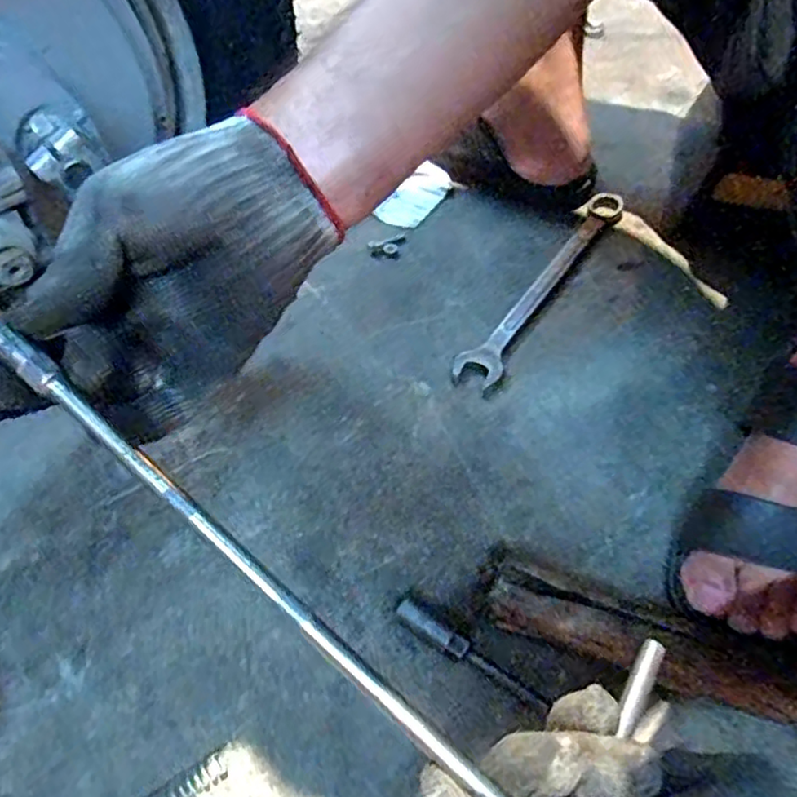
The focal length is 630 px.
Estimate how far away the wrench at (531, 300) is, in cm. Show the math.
Edge pixels: (614, 194), (455, 383)
Real size across the view ≈ 21.9 cm
Size in the image = √((614 - 455)² + (383 - 194)²) = 247 px
Distance from the camera = focal length · real size / size in the image = 630 · 21.9 / 247 = 55.9 cm
